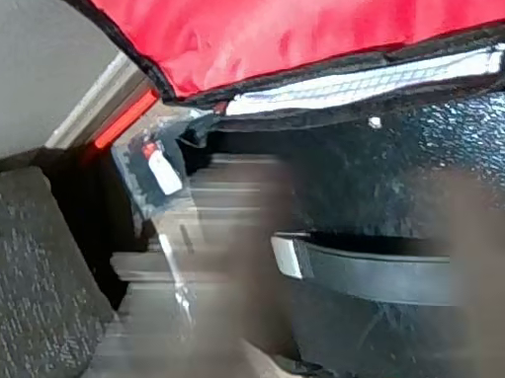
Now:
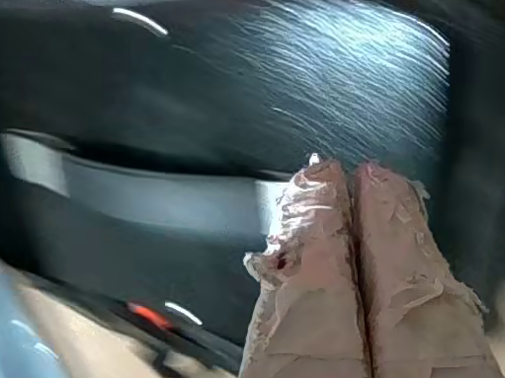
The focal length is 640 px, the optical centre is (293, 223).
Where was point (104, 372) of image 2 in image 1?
out of view
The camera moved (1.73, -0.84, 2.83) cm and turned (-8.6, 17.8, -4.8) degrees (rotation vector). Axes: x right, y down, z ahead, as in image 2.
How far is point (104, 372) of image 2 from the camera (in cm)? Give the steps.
In image 1: out of view, so can't triangulate
Estimated depth: about 70.4 cm
